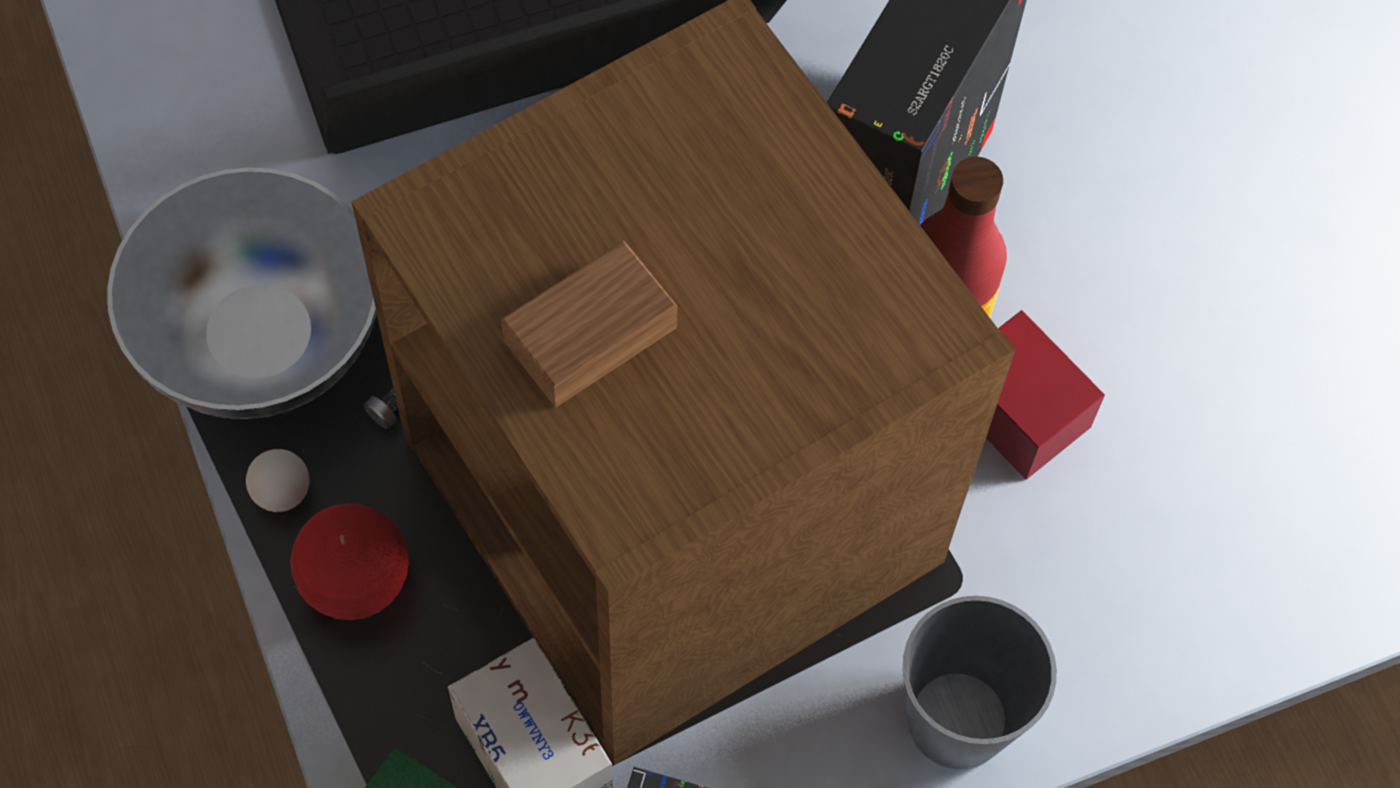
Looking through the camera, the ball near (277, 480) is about 1.52 meters away.
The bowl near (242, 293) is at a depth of 1.61 meters.
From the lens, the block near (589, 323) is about 1.23 meters away.
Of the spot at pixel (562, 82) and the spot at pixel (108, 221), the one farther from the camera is the spot at pixel (108, 221).
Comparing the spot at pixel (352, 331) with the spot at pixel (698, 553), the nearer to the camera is the spot at pixel (698, 553).
